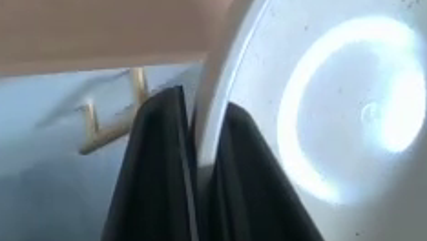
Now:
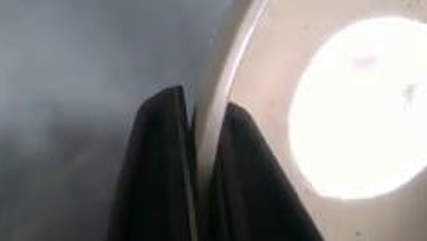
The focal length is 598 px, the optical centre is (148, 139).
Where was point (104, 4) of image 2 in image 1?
[24, 187]
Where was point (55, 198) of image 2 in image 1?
out of view
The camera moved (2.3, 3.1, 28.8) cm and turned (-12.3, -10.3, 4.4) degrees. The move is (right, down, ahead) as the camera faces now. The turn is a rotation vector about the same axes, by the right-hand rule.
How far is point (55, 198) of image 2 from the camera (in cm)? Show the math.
In image 1: out of view, so can't triangulate
Depth ≈ 66.5 cm
